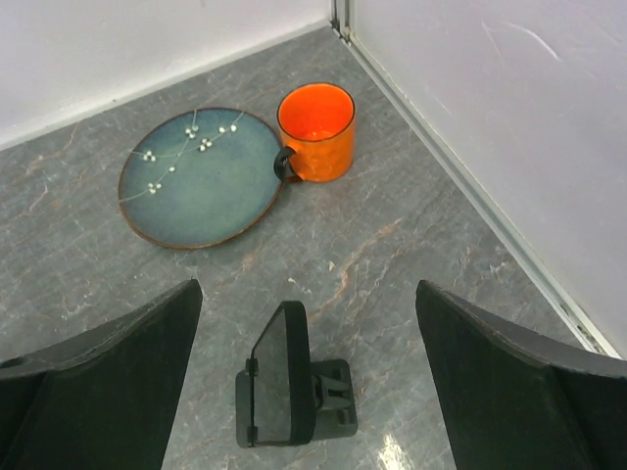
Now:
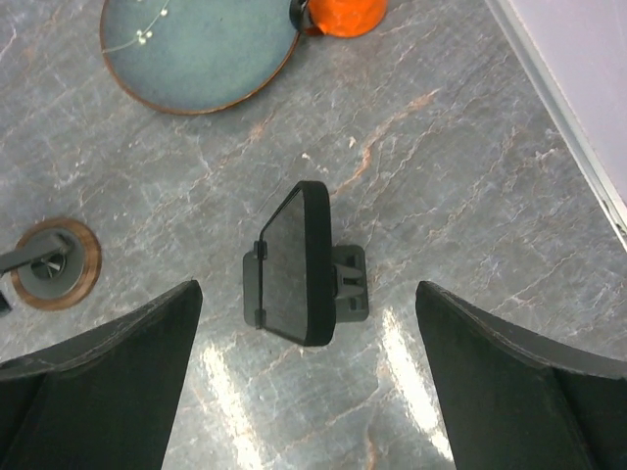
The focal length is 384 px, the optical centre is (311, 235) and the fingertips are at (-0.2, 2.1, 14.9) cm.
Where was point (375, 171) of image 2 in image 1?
[353, 290]
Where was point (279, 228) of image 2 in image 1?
[269, 347]
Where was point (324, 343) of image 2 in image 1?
[306, 440]
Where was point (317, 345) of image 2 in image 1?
[300, 443]
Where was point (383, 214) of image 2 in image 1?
[363, 329]
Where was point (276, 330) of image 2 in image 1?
[267, 441]
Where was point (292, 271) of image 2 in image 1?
[282, 389]
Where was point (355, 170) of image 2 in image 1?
[335, 290]
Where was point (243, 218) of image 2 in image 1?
[236, 339]
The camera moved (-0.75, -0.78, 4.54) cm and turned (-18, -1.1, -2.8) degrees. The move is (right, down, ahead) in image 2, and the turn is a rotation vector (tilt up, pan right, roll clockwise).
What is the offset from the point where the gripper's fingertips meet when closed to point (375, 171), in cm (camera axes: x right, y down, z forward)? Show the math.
Match in image 1: (353, 290)
Lens distortion: small
Corrected for the turn = (353, 290) rotated by (18, 1.1, 2.8) degrees = (361, 171)
Parallax in x = 361 - 375 = -14 px
Pixels from centre = 361 - 311 = 50 px
Depth = (focal length * move right - pixels from centre * move ahead) / parallax = (384 * (-0.75) - 50 * 4.54) / (-14) = (-288 - 227) / (-14) = -515 / (-14) = 36.8 cm
Right of the camera = (x - centre x) * depth / focal length = (375 - 311) * 36.8 / 384 = 6.1 cm
Down from the camera = (y - centre y) * depth / focal length = (171 - 235) * 36.8 / 384 = -6.1 cm
From the fingertips = (right, down, depth) - fingertips = (6.1, -6.1, 36.8) - (-0.2, 2.1, 14.9) = (6.3, -8.2, 21.9) cm
Between the fingers? no
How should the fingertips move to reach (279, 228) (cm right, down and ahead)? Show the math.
Match in image 1: (269, 347)
Lens distortion: small
Corrected for the turn = (269, 347) rotated by (18, 1.1, 2.8) degrees = (276, 221)
Parallax in y = 221 - 228 = -7 px, too small to triangulate
Depth ≈ 22.6 cm
Right of the camera = (x - centre x) * depth / focal length = (279 - 311) * 22.6 / 384 = -1.9 cm
Down from the camera = (y - centre y) * depth / focal length = (228 - 235) * 22.6 / 384 = -0.4 cm
From the fingertips = (right, down, depth) - fingertips = (-1.9, -0.4, 22.6) - (-0.2, 2.1, 14.9) = (-1.7, -2.5, 7.7) cm
Between the fingers? no
